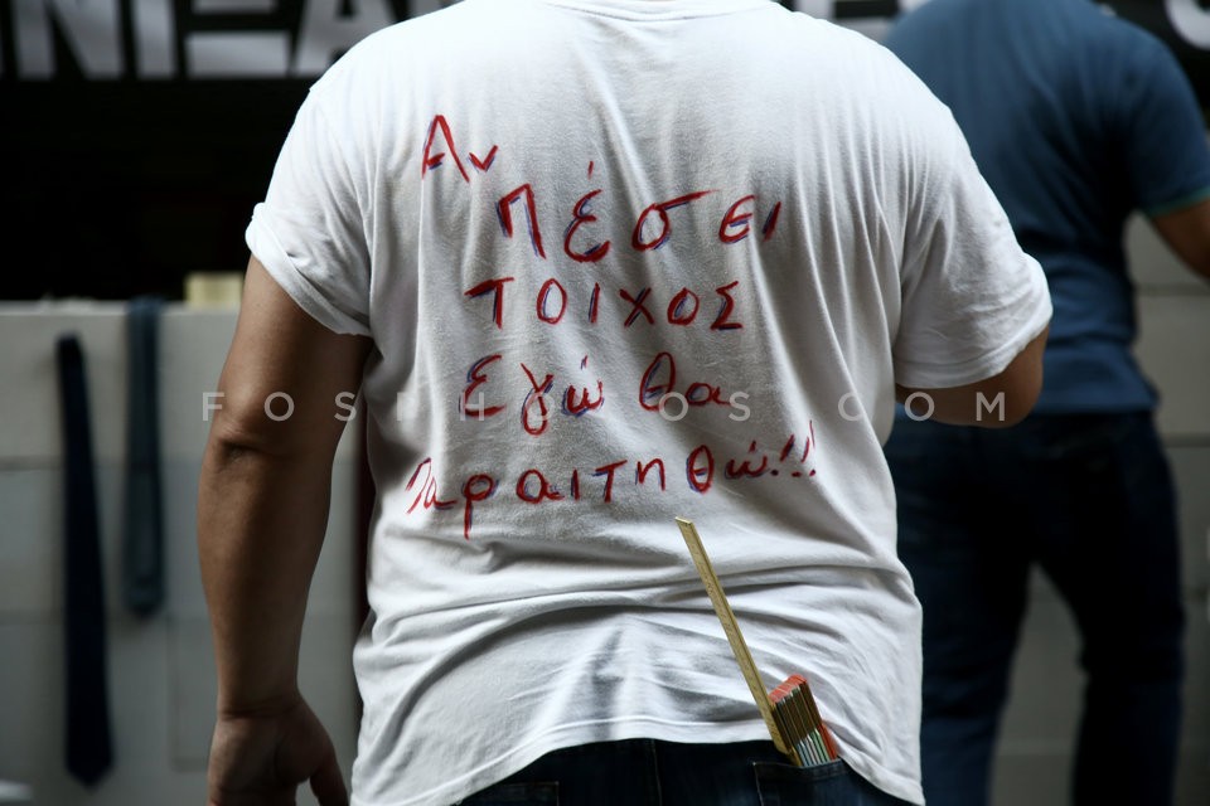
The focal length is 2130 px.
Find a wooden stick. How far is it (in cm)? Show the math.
Position in the image: (732, 634)
Opposite edges: (682, 518), (790, 757)
Span in the image = sqrt((790 - 682)**2 + (757 - 518)**2) = 262 px
True span ~ 20.0 cm
Distance from the camera = focal length * true span / span in the image = 2130 * 20.0 / 262 = 162.6 cm
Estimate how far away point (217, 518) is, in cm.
180.7
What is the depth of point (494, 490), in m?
1.67
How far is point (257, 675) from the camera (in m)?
1.85
